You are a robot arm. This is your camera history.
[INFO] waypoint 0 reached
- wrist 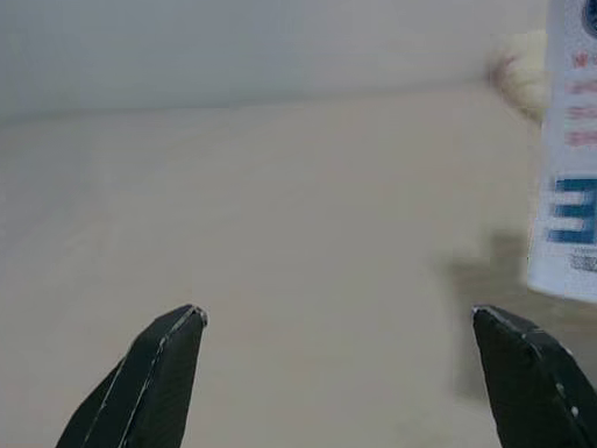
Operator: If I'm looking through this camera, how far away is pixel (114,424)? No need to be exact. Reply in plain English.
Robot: From the viewpoint of this photo, pixel (114,424) is 69 millimeters away.
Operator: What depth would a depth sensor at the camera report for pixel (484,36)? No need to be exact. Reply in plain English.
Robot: The camera sees pixel (484,36) at a depth of 876 millimeters.
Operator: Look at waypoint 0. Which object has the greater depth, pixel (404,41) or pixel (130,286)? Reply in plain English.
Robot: Of pixel (404,41) and pixel (130,286), the more remote from the camera is pixel (404,41).
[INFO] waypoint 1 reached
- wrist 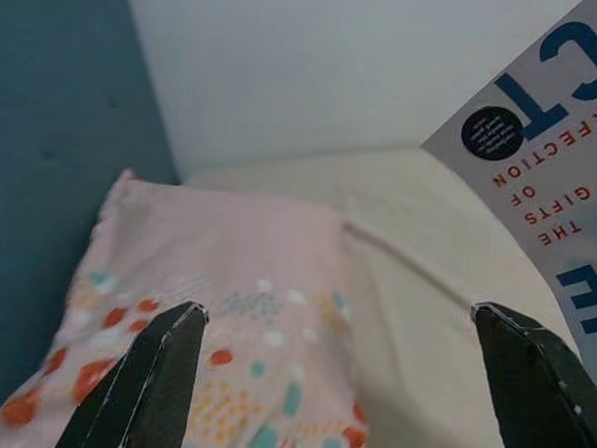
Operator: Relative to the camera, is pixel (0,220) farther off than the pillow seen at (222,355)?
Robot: yes
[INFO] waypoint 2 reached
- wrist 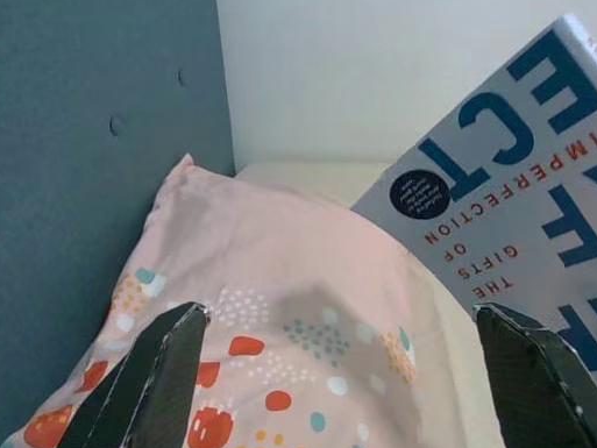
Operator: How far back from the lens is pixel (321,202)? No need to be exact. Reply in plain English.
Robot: As far as I can tell, pixel (321,202) is 663 millimeters from the camera.
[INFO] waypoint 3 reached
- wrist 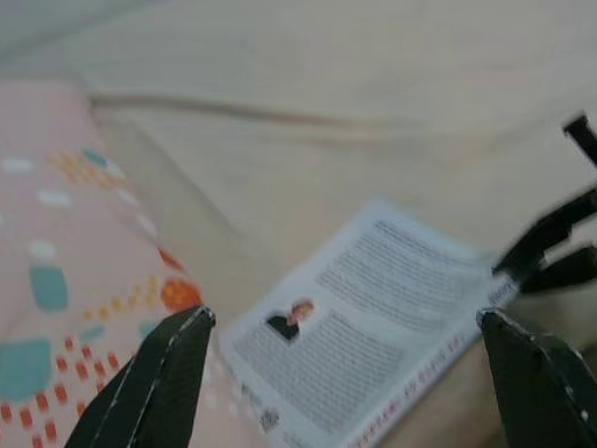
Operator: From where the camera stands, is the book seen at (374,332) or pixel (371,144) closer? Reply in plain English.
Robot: Of the book seen at (374,332) and pixel (371,144), the one in front from the camera's view is the book seen at (374,332).
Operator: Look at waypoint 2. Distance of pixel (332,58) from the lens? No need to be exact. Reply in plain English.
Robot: The camera is separated from pixel (332,58) by 890 millimeters.
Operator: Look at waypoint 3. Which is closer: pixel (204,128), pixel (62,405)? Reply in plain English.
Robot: Comparing pixel (204,128) with pixel (62,405), the nearer to the camera is pixel (62,405).
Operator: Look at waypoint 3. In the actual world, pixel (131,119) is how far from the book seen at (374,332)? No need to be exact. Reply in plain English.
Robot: The distance from pixel (131,119) to the book seen at (374,332) is 408 millimeters.
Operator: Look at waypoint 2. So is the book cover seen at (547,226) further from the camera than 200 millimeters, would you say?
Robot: yes
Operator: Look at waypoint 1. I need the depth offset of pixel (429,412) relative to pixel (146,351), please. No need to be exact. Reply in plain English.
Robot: Along the viewing axis, pixel (429,412) lies beyond pixel (146,351) by 414 millimeters.
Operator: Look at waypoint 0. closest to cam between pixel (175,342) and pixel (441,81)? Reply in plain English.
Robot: Out of pixel (175,342) and pixel (441,81), closest to the camera is pixel (175,342).
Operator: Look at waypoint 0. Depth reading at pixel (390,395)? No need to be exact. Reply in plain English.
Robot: Pixel (390,395) lies at roughly 338 millimeters from the camera.
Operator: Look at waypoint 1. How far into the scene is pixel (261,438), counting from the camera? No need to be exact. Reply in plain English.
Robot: Pixel (261,438) lies at roughly 365 millimeters from the camera.
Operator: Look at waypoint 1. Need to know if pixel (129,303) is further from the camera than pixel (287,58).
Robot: no
